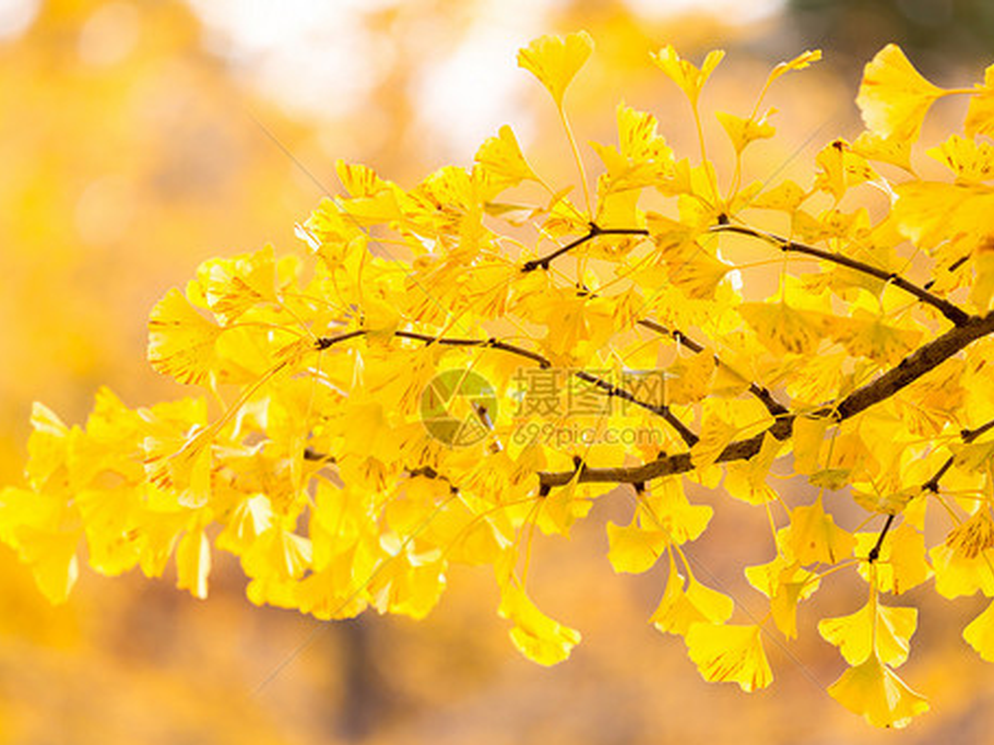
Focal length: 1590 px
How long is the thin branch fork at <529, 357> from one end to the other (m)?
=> 0.226 metres
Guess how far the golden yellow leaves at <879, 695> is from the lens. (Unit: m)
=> 0.908 metres
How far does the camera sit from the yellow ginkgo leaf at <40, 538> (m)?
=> 1.060 metres
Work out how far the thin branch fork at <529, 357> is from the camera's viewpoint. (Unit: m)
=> 0.902 metres
